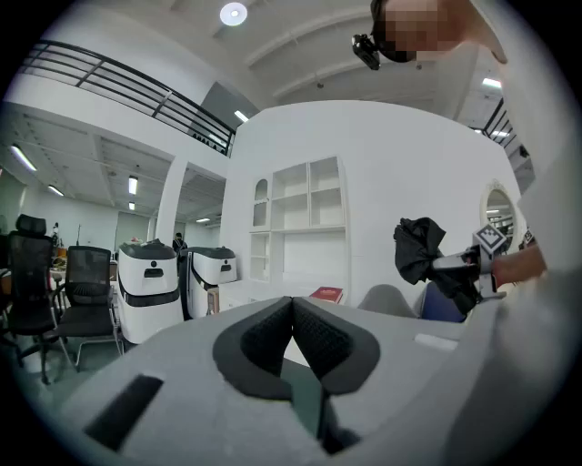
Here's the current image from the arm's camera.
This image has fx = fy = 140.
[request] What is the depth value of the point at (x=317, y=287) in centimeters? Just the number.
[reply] 116
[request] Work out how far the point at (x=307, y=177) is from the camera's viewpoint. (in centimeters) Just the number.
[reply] 121
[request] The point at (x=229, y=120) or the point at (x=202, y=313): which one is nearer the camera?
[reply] point at (x=202, y=313)
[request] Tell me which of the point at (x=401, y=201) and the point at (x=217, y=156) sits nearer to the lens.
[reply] point at (x=401, y=201)
